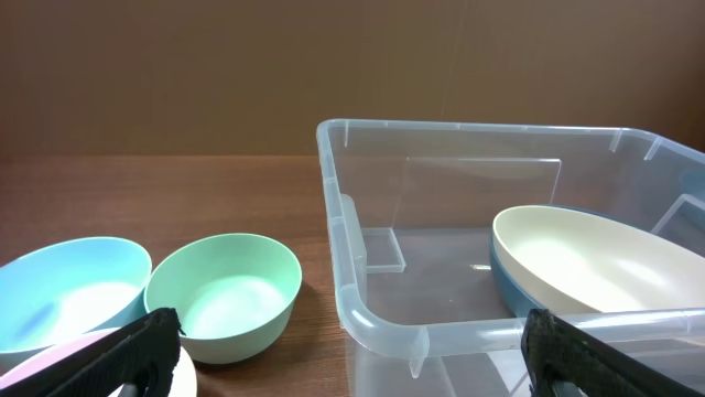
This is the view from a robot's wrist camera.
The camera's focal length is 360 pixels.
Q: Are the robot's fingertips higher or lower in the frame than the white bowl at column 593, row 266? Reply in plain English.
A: The robot's fingertips are lower in the frame.
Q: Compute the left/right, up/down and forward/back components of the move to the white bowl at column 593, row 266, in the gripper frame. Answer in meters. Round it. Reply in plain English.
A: Using the gripper's own axes, the move from the fingertips to the white bowl at column 593, row 266 is 0.24 metres to the right, 0.15 metres down and 0.22 metres forward.
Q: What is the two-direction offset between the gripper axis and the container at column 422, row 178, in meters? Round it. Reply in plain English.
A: To center the container at column 422, row 178 on the tool axis, the gripper moves 0.08 metres to the right and 0.08 metres down.
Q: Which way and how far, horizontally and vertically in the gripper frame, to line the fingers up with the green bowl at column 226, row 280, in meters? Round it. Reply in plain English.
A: Move 0.12 metres to the left and 0.15 metres down.
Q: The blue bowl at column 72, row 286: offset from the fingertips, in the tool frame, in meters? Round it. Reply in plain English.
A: Using the gripper's own axes, the move from the fingertips to the blue bowl at column 72, row 286 is 0.25 metres to the left, 0.14 metres down and 0.18 metres forward.
